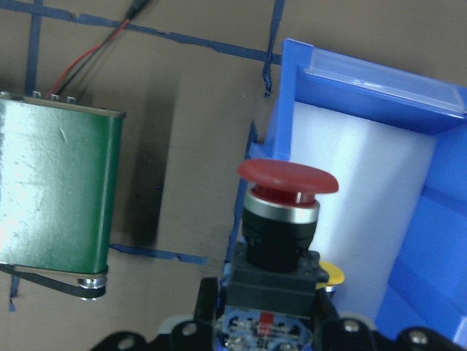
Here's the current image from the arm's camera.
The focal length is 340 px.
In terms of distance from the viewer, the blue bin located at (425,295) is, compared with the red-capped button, farther.
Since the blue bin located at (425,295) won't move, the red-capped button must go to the right in the image to meet it.
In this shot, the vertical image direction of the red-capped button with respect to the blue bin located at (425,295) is up.
